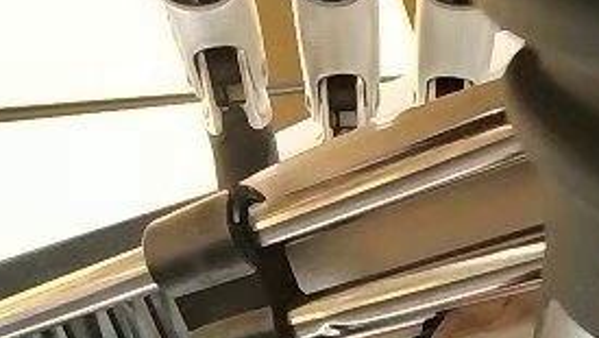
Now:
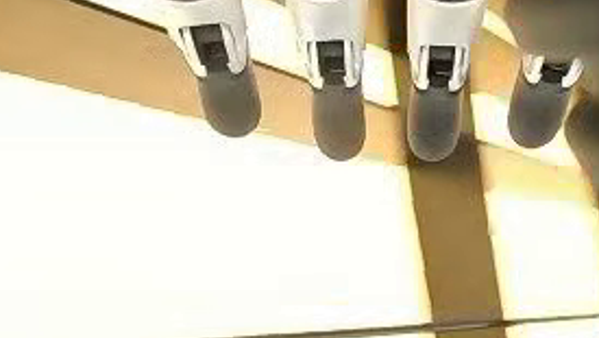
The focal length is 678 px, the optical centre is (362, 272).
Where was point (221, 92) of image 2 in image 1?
moved
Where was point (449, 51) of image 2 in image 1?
moved
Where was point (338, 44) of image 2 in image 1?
moved
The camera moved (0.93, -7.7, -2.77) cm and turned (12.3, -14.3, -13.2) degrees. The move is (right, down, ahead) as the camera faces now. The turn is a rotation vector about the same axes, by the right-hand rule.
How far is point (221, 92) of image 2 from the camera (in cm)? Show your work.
In image 1: it moved, so can't triangulate
Depth ~ 16.4 cm
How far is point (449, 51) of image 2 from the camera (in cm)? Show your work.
In image 1: it moved, so can't triangulate
Depth ~ 16.2 cm
